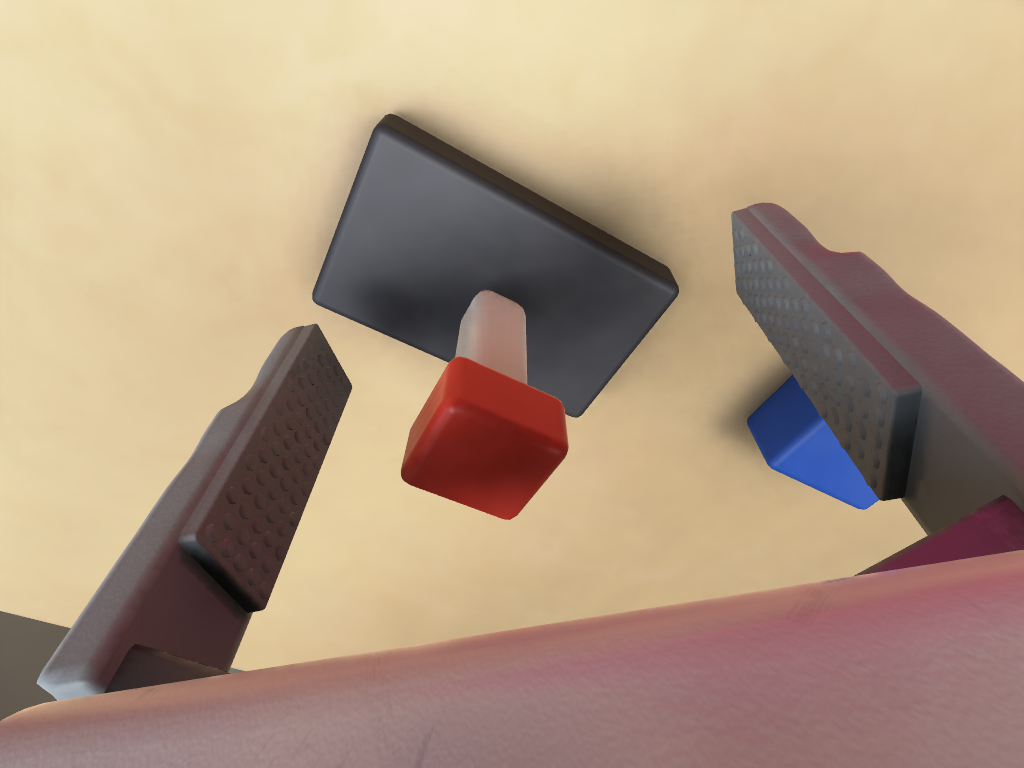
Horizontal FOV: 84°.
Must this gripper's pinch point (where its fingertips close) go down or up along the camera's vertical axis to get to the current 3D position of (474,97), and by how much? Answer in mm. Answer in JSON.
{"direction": "up", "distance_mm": 60}

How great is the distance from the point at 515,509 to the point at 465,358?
0.112ft

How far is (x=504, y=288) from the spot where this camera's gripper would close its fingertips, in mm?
29

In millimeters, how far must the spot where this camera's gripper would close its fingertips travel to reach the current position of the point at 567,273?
31

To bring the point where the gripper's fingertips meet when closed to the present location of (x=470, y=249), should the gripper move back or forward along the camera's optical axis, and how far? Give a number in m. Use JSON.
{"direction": "forward", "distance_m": 0.020}

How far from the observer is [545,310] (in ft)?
0.579

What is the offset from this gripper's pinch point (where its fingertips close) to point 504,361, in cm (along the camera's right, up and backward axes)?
(-0.4, -1.4, 1.1)

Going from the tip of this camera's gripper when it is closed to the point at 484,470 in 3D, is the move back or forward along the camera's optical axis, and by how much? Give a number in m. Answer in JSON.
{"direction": "back", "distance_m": 0.030}

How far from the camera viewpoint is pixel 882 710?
3.6cm

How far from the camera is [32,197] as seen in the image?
0.573 ft

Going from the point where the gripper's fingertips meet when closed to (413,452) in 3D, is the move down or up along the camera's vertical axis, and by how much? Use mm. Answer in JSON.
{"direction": "down", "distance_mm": 33}

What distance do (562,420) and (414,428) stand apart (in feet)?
0.105

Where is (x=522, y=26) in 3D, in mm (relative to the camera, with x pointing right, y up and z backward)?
(3, 93, -147)

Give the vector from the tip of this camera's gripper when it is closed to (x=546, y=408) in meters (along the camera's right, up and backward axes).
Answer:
(0.005, -0.024, 0.027)

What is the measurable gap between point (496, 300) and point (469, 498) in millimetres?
59

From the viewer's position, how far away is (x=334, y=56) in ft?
0.498

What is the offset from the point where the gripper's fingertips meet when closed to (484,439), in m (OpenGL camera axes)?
(-0.008, -0.030, 0.035)

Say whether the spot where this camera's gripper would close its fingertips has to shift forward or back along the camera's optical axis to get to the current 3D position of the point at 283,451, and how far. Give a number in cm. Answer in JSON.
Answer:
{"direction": "back", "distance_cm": 2.4}

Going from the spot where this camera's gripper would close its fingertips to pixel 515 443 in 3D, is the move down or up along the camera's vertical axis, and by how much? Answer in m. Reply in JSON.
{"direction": "down", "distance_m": 0.031}

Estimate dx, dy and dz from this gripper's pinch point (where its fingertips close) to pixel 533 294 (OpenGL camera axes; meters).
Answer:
(0.004, 0.008, -0.028)
